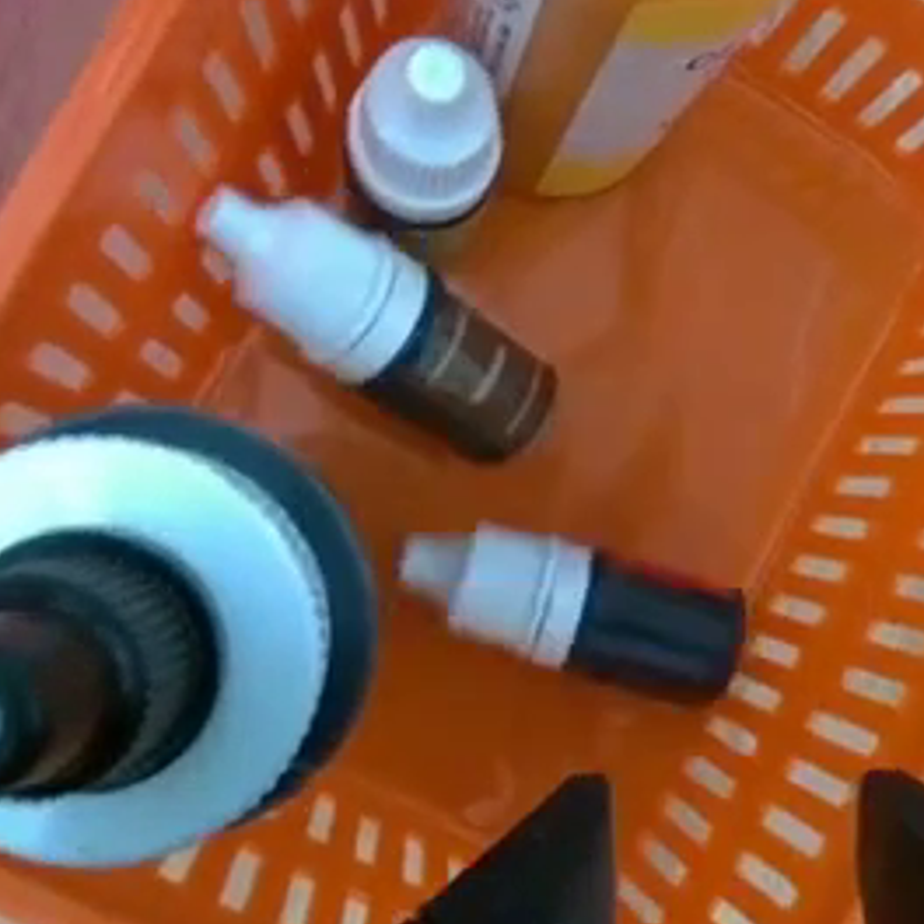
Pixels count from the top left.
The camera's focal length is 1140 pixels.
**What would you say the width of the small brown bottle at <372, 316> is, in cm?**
approx. 1.8 centimeters

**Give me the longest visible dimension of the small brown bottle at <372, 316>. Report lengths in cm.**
approx. 5.1 centimeters

